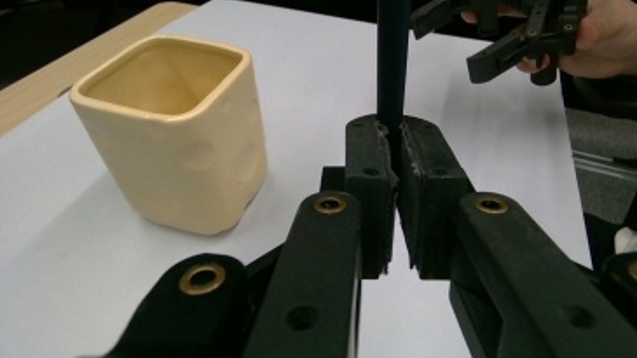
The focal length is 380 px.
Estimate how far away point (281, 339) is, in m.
0.04
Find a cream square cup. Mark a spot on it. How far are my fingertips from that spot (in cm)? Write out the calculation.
Where the fingertips would meet: pixel (398, 155), depth: about 11.2 cm
Cream square cup: pixel (164, 103), depth: about 27.5 cm
Forward = object depth - fingertip depth = 27.5 - 11.2 = 16.3 cm
Right of the fingertips: about -15.6 cm
Down from the fingertips: about -3.5 cm
Total distance = sqrt(forward^2 + right^2 + down^2) = sqrt(16.3^2 + (-15.6)^2 + (-3.5)^2) = 22.8 cm
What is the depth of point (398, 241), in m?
0.28
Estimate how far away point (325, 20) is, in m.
0.54
